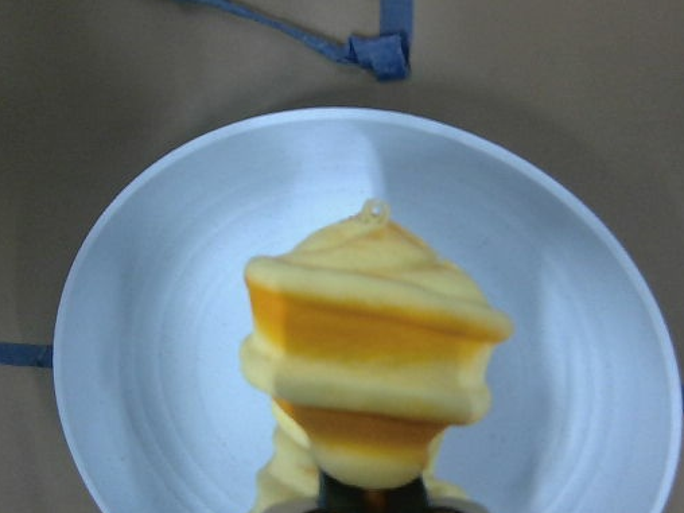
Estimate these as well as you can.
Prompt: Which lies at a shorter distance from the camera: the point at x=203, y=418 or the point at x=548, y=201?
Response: point at x=548, y=201

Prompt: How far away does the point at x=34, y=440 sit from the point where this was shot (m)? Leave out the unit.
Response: 0.260

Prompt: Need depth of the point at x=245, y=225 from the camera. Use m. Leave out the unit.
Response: 0.208

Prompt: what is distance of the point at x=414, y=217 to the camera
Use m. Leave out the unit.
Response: 0.200

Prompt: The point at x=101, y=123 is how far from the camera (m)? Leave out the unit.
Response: 0.209

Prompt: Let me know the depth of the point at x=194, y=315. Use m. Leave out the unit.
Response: 0.223

